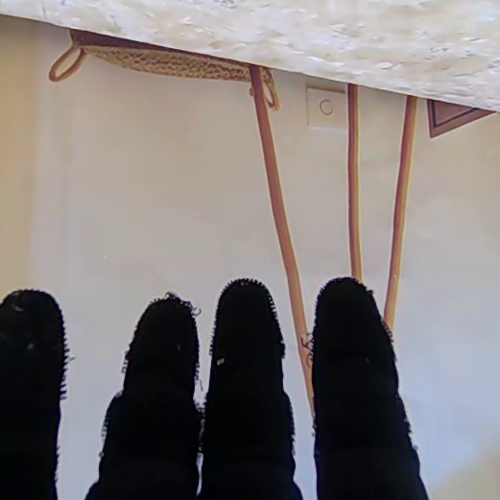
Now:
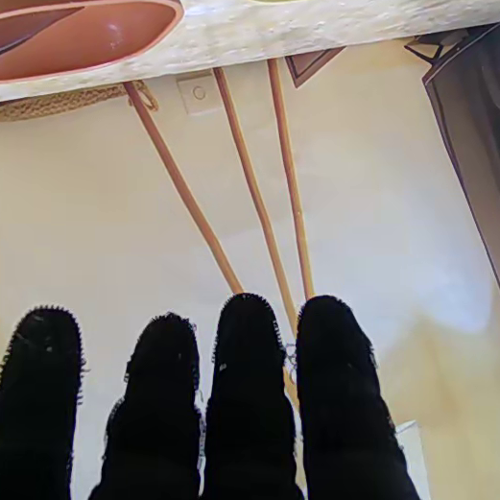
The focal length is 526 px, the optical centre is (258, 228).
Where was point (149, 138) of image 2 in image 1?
[258, 136]
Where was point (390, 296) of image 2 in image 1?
[473, 406]
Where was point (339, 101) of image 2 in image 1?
[471, 167]
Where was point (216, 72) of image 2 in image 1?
[350, 91]
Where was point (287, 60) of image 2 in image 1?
[429, 105]
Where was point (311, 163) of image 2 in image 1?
[424, 224]
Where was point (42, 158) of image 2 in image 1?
[142, 116]
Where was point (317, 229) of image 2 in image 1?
[411, 299]
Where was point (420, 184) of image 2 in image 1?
out of view
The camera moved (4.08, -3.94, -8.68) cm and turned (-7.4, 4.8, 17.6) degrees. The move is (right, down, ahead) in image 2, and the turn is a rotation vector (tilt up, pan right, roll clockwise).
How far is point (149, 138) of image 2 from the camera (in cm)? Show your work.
Same point in image 1: (258, 136)
Lens distortion: small
Corrected for the turn = (258, 136) rotated by (7.4, -4.8, -17.6) degrees = (174, 76)
Parallax in y = 76 - 138 = -62 px
Pixels from centre = 76 - 228 = -152 px
Depth = (focal length * move down - pixels from centre * move ahead) / parallax = (526 * (-3.94) - (-152) * (-8.68)) / (-62) = (-2072.44 - 1319.36) / (-62) = -3391.8 / (-62) = 54.7 cm
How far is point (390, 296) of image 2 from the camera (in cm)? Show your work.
Same point in image 1: (473, 406)
Lens distortion: small
Corrected for the turn = (473, 406) rotated by (7.4, -4.8, -17.6) degrees = (450, 268)
Parallax in x = 450 - 390 = 60 px
Pixels from centre = 450 - 258 = 192 px
Depth = (focal length * move right - pixels from centre * move ahead) / parallax = (526 * 4.08 - 192 * (-8.68)) / 60 = (2146.08 - (-1666.56)) / 60 = 3812.64 / 60 = 63.5 cm
